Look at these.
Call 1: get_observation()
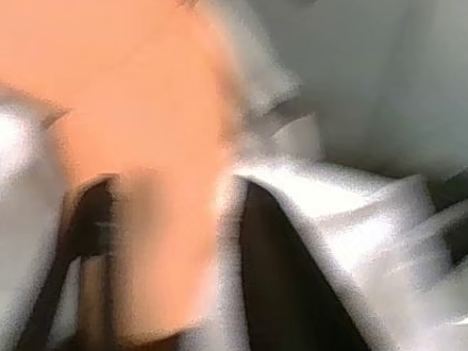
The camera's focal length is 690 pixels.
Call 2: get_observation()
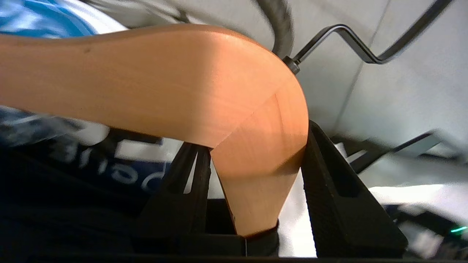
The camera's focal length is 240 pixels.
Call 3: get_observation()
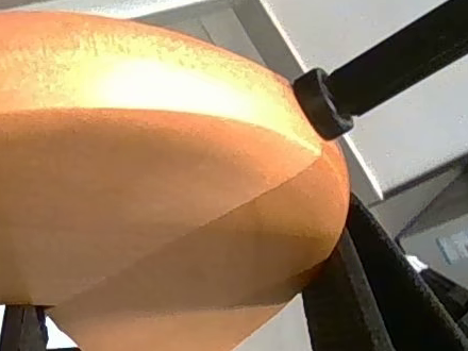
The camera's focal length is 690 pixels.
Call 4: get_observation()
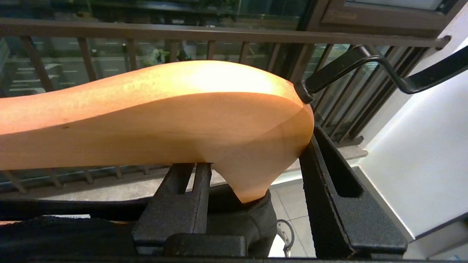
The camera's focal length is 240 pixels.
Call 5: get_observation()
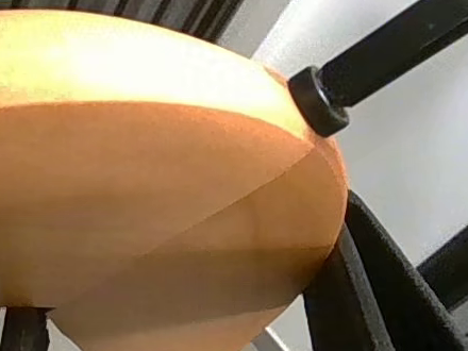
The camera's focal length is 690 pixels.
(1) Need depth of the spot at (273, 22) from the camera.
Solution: 154.1cm
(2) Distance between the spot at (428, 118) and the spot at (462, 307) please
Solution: 40.3cm
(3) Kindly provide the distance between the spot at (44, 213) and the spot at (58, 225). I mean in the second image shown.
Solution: 1.3cm
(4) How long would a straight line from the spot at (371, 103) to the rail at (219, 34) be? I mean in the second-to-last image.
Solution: 114.9cm
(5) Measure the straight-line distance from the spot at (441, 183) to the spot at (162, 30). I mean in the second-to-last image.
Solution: 165.4cm
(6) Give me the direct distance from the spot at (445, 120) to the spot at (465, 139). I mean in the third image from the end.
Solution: 5.4cm
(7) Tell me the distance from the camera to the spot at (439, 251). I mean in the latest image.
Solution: 151.4cm
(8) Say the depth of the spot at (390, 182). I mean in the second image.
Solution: 40.5cm
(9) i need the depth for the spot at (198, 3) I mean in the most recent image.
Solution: 143.6cm
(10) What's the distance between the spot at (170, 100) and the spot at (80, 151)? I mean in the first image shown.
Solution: 2.3cm
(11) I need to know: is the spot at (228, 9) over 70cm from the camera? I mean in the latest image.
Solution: yes
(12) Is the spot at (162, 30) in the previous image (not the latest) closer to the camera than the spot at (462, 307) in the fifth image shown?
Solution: yes
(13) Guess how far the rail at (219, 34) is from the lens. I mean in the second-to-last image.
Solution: 79.1cm
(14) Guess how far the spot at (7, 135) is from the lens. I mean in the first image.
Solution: 13.9cm
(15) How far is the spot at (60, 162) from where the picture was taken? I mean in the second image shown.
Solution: 16.7cm
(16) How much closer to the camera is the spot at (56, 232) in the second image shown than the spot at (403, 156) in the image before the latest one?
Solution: 136.9cm
